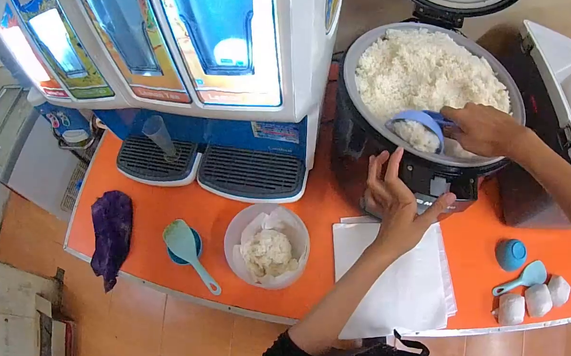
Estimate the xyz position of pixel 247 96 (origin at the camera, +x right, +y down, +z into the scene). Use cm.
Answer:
(-4.9, -9.8, 34.8)

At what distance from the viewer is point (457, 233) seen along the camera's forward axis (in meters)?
0.638

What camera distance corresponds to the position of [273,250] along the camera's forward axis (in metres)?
0.598

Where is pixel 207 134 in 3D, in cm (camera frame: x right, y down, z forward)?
(-19.4, -10.5, 69.8)

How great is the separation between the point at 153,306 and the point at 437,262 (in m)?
1.492

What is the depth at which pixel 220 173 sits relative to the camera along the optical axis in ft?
2.234

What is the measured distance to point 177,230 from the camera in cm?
65.4

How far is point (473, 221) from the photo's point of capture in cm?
64.9

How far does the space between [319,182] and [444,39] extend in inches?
17.30

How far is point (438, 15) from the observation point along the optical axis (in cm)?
51.9

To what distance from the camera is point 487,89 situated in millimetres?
415

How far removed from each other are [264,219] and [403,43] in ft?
1.517

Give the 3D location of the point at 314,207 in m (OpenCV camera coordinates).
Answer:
(0.067, 0.069, 0.681)

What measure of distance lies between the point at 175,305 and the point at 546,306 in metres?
1.540

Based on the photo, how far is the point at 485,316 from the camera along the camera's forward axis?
52.6 centimetres

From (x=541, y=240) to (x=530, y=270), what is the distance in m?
0.685

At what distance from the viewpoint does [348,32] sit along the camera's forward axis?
28.51 inches
